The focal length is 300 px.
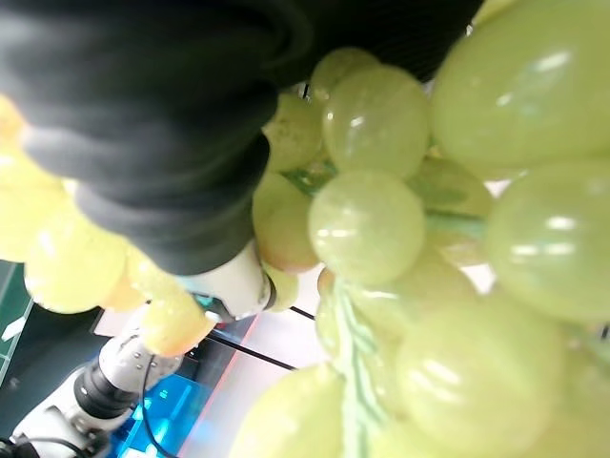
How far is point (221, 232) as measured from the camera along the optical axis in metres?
0.073

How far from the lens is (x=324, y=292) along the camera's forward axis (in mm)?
86

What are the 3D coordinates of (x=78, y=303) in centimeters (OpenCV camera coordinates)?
(-8.0, 2.3, 11.4)

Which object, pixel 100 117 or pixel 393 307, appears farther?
pixel 393 307

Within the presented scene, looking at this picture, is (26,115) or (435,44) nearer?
(26,115)

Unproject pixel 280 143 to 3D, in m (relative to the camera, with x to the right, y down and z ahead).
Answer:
(-0.003, -0.029, 0.087)

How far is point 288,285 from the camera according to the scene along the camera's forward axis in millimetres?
126

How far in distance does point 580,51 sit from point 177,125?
6.8 centimetres

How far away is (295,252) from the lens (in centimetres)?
9.4

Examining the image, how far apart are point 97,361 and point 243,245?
0.302 meters

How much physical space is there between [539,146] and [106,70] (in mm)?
75

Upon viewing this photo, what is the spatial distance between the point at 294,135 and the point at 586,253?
0.226 feet

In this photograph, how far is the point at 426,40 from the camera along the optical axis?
0.262 feet

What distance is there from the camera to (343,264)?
70mm

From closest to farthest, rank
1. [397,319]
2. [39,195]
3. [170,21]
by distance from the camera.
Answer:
[170,21] < [397,319] < [39,195]

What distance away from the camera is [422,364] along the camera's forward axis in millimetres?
64

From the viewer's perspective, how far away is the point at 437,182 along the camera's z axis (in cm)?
7.5

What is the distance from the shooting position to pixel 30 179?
0.306 feet

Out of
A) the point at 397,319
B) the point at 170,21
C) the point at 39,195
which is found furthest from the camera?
the point at 39,195

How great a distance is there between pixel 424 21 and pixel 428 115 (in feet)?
0.087

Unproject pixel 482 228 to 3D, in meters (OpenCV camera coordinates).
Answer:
(0.044, -0.003, 0.069)

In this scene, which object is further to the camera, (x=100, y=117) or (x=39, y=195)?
(x=39, y=195)

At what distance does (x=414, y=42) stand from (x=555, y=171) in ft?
0.161
